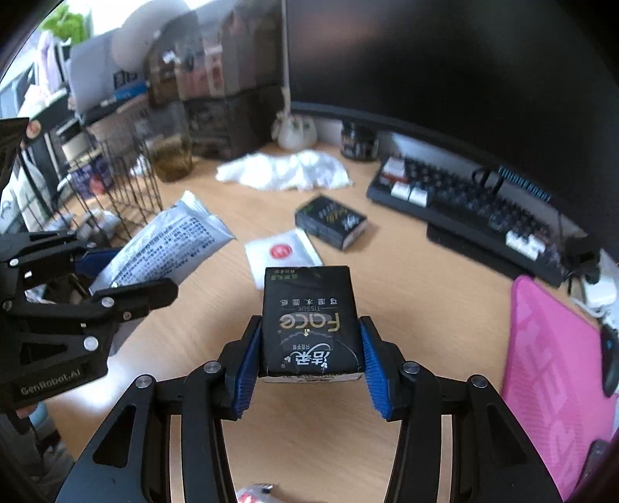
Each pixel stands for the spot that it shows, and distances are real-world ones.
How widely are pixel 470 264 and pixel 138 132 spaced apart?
0.486 metres

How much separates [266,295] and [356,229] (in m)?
0.138

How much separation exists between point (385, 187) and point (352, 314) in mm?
214

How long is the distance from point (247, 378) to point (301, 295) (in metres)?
0.051

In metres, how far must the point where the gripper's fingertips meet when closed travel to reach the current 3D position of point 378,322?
0.081

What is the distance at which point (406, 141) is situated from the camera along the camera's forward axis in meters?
0.340

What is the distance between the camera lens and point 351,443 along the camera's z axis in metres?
0.124

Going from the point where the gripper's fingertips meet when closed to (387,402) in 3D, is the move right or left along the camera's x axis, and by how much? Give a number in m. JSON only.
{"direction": "right", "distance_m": 0.025}

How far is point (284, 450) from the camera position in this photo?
0.121 m

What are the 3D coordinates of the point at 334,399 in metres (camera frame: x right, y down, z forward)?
(0.018, 0.098, 0.146)

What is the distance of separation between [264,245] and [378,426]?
19.1 cm

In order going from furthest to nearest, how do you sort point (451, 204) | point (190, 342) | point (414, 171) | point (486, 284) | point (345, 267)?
point (414, 171)
point (451, 204)
point (486, 284)
point (190, 342)
point (345, 267)

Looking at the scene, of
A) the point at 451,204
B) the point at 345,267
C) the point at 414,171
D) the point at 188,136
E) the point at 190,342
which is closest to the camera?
the point at 345,267

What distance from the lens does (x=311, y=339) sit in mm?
104

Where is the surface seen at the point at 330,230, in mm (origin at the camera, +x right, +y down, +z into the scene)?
(21, -28, 226)

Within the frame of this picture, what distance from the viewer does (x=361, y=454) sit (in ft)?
0.388

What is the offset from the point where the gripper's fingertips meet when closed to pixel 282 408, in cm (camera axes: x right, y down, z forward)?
(-1.9, 6.7, 1.3)

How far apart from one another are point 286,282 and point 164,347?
13.6cm

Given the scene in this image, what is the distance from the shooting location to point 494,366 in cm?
14.8

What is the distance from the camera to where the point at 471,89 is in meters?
0.131

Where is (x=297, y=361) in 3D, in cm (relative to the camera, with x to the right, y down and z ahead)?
(-0.5, 4.5, 9.8)

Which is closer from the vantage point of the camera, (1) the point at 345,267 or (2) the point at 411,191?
(1) the point at 345,267

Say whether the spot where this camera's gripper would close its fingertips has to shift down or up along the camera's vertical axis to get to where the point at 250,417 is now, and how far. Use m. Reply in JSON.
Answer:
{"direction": "down", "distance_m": 0.074}

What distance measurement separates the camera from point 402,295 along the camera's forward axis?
0.202 m

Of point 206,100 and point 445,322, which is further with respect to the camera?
point 206,100

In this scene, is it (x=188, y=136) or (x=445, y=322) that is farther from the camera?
(x=188, y=136)

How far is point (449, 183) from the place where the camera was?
0.899ft
